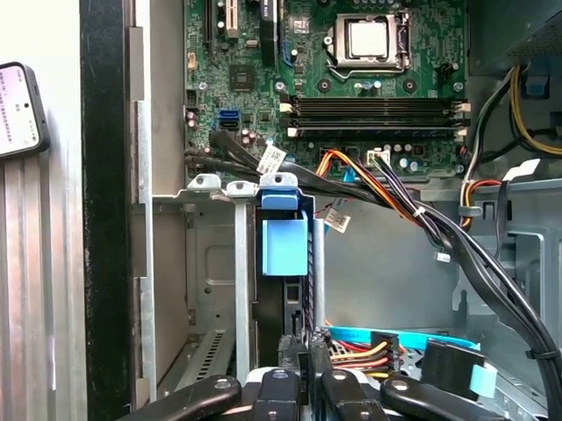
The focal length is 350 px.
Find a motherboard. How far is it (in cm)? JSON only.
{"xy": [360, 78], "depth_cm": 30.0}
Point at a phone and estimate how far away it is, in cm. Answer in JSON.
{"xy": [24, 132], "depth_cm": 29.9}
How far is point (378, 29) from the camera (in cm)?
29.7
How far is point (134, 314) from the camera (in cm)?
14.7
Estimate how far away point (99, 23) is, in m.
0.141
